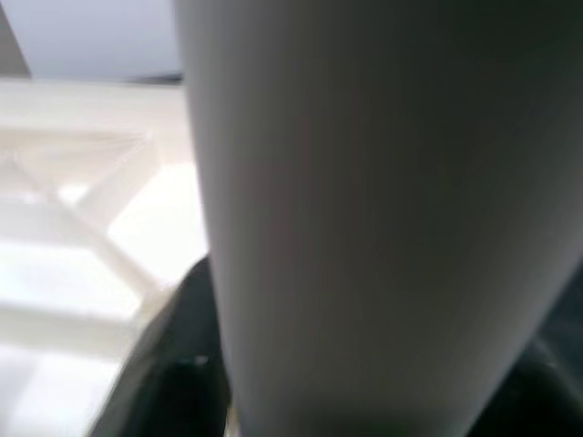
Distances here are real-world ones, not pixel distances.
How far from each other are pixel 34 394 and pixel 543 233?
18.2 centimetres

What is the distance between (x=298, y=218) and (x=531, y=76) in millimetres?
29

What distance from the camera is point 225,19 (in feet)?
0.132

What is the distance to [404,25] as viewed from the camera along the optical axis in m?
0.035

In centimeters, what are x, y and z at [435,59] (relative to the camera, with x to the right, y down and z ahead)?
(1.4, -1.5, 3.6)

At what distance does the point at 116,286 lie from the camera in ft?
0.659

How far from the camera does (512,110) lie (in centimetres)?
3.8

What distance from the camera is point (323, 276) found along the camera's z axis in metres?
0.049

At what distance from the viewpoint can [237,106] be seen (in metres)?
0.044

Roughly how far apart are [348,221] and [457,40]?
0.072 feet

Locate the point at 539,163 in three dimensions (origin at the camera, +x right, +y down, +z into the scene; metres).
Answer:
(0.028, -0.006, 0.041)

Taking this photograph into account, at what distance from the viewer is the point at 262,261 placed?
0.170 ft

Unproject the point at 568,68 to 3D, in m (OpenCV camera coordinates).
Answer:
(0.028, -0.014, 0.037)

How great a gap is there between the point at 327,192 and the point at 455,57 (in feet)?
0.062

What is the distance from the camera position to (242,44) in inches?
1.60

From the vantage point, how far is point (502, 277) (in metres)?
0.050

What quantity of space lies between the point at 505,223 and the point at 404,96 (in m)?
0.021
